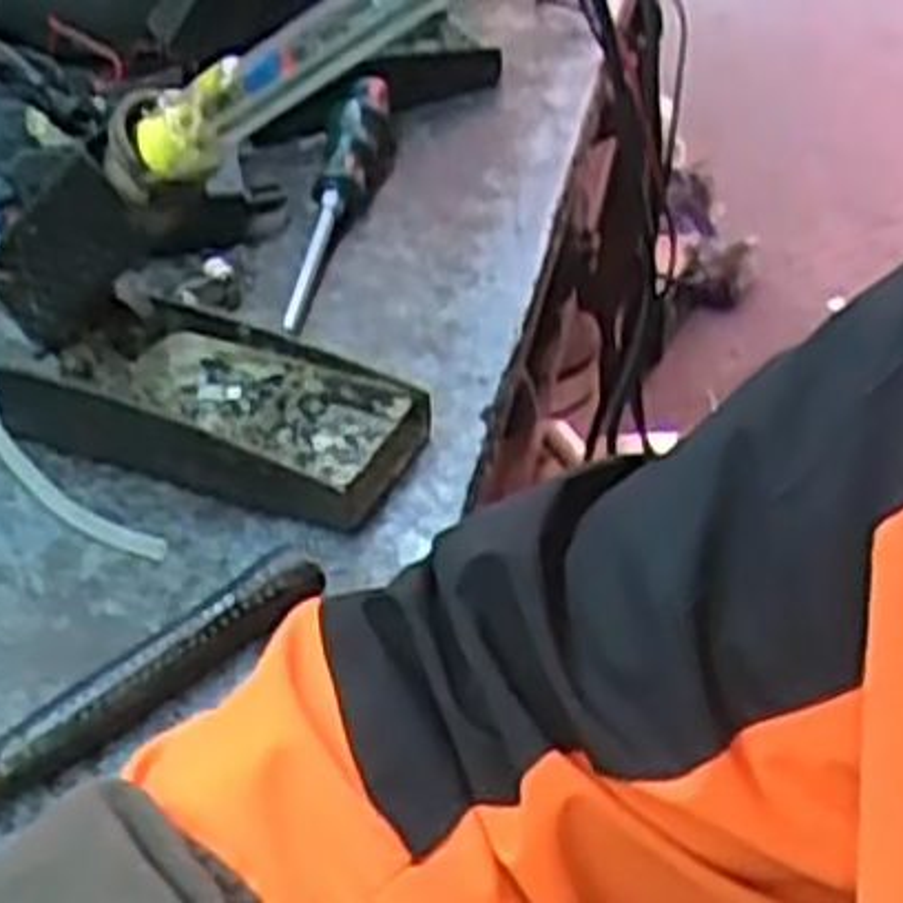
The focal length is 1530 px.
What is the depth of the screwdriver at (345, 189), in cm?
75.3
